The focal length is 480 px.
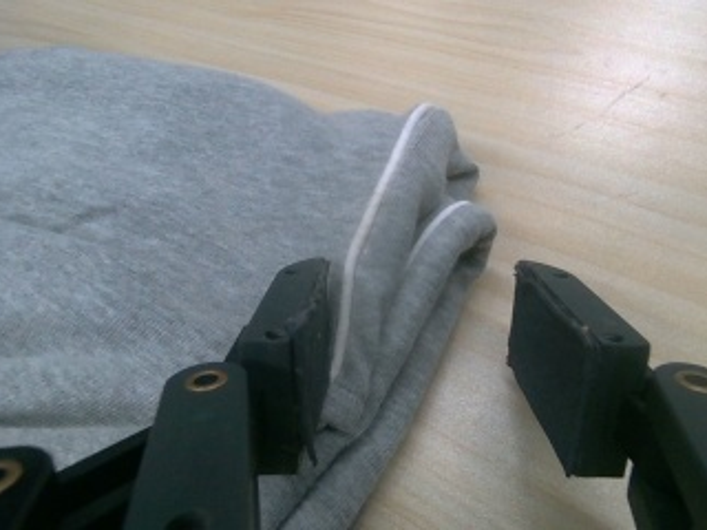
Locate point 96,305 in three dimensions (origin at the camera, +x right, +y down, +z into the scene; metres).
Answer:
(-0.060, 0.010, 0.114)

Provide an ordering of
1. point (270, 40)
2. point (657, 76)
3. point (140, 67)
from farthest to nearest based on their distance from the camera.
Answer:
point (270, 40) → point (140, 67) → point (657, 76)

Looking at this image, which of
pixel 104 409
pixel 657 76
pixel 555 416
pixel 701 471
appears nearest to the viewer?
pixel 701 471

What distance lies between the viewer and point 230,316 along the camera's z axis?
0.12 meters

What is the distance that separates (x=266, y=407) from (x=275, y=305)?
0.02m

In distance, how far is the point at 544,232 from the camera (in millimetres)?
135

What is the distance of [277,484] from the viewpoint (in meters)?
0.09

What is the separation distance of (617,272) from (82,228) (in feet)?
0.47

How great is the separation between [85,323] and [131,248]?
0.95 inches

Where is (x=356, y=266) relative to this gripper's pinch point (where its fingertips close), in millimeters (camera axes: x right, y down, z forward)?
(-14, -8, -10)

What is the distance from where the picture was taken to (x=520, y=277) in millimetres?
93

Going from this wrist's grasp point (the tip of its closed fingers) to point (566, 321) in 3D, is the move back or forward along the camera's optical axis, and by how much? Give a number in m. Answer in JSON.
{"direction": "back", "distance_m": 0.037}

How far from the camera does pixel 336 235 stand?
122 mm

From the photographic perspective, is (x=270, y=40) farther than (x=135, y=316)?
Yes

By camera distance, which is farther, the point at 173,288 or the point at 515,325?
the point at 173,288

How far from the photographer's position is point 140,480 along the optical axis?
0.165ft

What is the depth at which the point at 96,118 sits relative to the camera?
0.542 ft

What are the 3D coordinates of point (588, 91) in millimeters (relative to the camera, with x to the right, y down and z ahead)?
(80, -59, 158)

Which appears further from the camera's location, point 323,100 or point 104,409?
point 323,100

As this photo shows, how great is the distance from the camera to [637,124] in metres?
0.15

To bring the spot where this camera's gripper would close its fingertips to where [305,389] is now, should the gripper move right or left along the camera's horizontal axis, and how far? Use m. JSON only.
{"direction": "left", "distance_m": 0.022}

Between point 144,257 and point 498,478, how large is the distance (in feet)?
0.33

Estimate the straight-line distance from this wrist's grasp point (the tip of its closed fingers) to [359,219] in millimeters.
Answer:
25

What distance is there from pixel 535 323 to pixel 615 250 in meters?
0.06

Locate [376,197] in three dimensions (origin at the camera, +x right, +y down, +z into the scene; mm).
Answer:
(6, -16, 114)

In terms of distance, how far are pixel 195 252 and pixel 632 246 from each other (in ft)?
0.39

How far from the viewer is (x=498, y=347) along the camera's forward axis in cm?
12.1
